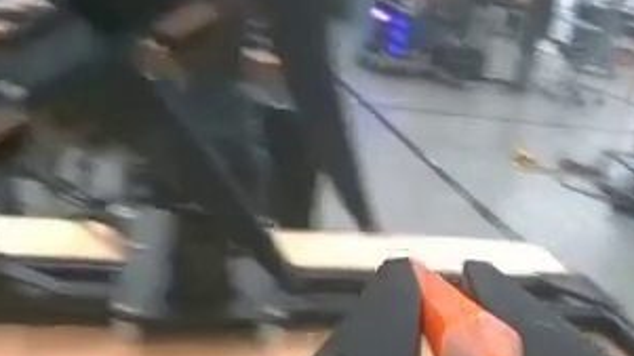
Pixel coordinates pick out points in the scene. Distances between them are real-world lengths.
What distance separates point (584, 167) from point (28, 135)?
4604 mm

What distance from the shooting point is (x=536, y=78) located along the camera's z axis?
16.904 ft

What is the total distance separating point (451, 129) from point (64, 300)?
15.214 feet

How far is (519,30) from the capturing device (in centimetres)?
513.7

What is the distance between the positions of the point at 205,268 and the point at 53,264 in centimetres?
12.0

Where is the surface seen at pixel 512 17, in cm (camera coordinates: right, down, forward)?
(148.4, -120.8, 513.0)

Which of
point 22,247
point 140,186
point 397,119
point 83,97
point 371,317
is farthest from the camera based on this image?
point 397,119

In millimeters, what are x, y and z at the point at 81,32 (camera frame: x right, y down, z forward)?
(-61, -38, 183)

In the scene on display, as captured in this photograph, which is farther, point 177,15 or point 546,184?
point 546,184

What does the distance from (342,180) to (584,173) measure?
14.740ft

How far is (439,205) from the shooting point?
3.444 metres

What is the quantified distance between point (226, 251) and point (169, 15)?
13.76 inches

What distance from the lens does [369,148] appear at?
4179 millimetres

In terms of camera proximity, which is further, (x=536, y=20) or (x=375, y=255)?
(x=536, y=20)

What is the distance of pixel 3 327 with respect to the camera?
500 mm

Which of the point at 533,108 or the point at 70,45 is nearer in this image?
the point at 70,45

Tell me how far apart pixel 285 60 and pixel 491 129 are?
5006 mm

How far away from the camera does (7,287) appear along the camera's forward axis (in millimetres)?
501

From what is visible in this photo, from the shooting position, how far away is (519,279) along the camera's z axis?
25.88 inches

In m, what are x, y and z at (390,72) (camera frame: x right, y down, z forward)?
(0.588, -0.829, 5.423)

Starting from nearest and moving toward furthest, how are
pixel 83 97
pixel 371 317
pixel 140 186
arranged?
pixel 371 317, pixel 83 97, pixel 140 186

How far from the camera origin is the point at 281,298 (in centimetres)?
54.6

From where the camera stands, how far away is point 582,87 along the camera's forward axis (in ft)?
16.439
